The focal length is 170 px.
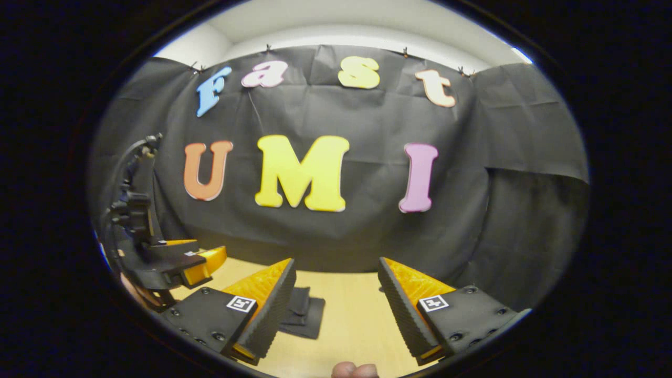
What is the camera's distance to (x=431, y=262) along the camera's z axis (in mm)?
690

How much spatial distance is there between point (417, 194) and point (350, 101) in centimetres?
53.1

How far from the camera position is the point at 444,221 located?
26.02 inches

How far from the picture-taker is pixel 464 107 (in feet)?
1.918

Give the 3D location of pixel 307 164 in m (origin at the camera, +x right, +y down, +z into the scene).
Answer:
(-0.113, -0.124, 0.627)

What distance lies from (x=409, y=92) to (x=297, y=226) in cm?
87.3

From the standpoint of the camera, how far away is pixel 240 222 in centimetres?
64.7

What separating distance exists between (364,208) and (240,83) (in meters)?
0.964

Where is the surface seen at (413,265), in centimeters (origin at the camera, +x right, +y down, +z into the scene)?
(37.6, 40.3, 69.3)

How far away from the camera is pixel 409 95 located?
618mm

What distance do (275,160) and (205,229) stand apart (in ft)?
1.839

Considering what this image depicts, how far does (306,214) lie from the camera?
2.132 ft

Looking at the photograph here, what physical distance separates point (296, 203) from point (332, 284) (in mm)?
421

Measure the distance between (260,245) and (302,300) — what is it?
339 millimetres

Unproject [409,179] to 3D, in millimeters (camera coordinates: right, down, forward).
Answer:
(297, -62, 638)

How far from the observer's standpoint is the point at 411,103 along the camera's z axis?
2.031 ft

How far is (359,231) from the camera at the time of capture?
66.3 cm

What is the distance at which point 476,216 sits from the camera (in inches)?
25.31
